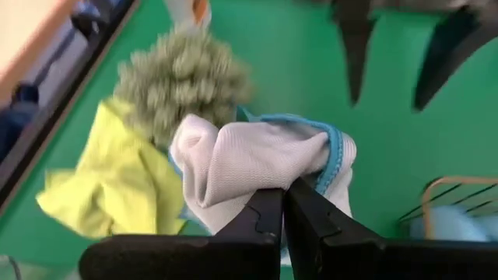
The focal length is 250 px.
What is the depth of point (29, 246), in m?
0.332
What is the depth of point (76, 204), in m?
0.284
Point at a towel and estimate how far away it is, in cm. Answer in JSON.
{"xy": [114, 197], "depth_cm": 27.2}
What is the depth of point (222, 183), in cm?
9.4
